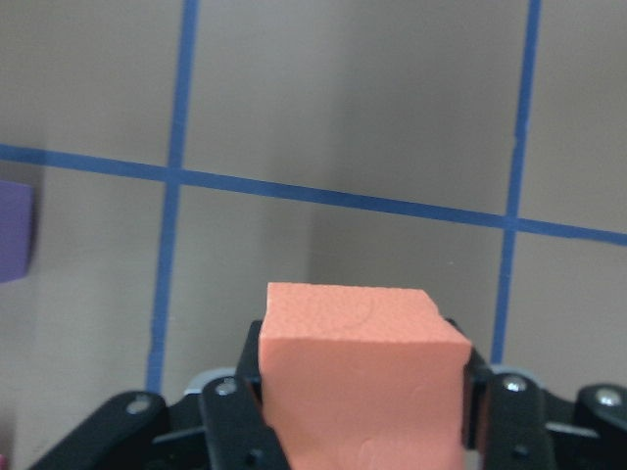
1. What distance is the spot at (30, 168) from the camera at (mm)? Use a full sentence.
The estimated depth of the spot at (30, 168) from the camera is 286mm.
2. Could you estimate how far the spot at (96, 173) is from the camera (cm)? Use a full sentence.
The distance from the camera to the spot at (96, 173) is 29.2cm.
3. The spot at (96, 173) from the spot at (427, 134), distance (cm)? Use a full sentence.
The vector from the spot at (96, 173) to the spot at (427, 134) has a length of 22.3cm.
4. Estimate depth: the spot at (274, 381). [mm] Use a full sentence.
The distance between the lens and the spot at (274, 381) is 115mm.
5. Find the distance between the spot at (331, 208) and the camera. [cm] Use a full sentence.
Relative to the camera, the spot at (331, 208) sits at a depth of 31.5cm.
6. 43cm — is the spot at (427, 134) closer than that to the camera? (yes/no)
Yes
